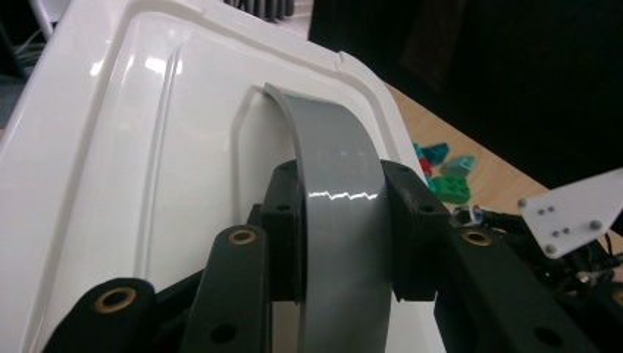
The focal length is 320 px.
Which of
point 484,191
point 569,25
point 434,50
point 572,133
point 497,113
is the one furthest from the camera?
point 434,50

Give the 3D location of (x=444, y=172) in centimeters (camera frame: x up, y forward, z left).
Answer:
(0.6, 46.6, -19.4)

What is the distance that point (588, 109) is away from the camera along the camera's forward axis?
0.966 metres

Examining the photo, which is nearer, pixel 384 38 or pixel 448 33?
pixel 448 33

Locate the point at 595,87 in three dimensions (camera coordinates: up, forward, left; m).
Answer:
(0.263, 0.933, -0.837)

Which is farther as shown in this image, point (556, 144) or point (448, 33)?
point (448, 33)

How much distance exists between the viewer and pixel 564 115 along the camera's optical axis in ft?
3.330

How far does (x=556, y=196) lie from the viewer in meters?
0.262

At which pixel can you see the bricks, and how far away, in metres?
[448, 181], 0.427 metres

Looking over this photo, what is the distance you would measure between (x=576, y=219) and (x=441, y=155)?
22.9 centimetres

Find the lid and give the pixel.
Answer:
(147, 147)

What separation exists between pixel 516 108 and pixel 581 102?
0.183 meters

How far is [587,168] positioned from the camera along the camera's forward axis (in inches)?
40.65

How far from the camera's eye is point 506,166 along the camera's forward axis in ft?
1.636

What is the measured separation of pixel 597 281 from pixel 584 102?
3.229 ft

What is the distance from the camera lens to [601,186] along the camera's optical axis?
25.1 cm

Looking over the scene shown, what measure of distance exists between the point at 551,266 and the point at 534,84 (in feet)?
3.334

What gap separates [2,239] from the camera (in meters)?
0.071

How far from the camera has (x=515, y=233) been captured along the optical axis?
0.311 metres
